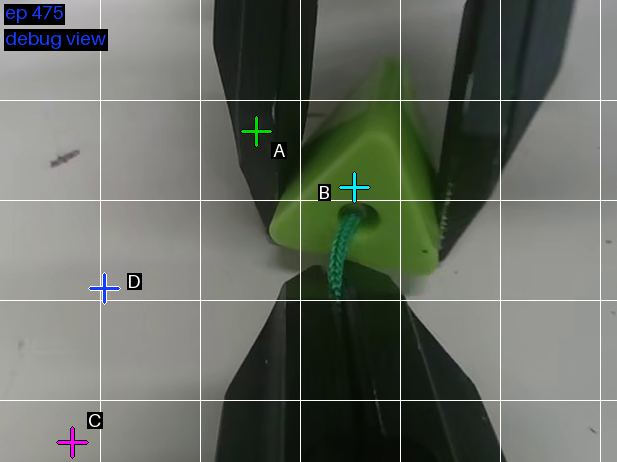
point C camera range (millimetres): 91
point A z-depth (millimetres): 90
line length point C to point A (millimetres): 66
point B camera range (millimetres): 85
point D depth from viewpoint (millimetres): 105
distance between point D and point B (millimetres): 58
